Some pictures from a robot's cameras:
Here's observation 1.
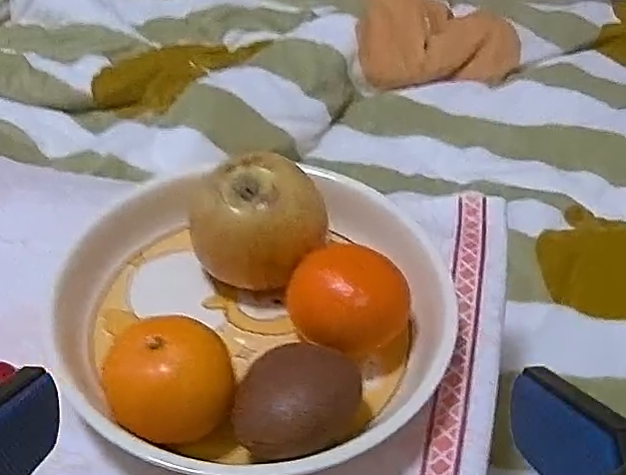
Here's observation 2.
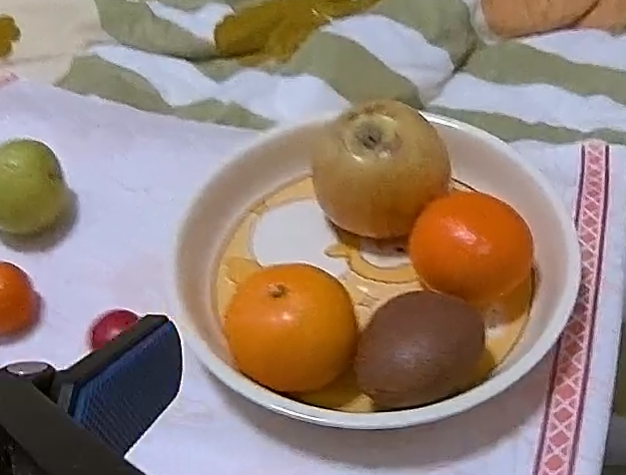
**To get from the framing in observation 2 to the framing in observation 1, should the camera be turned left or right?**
right

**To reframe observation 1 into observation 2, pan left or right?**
left

